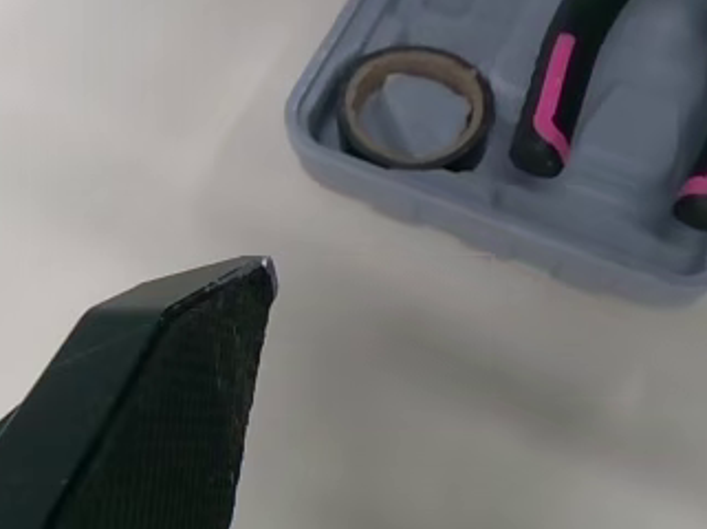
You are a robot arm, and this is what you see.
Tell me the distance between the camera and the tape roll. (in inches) 9.4 in
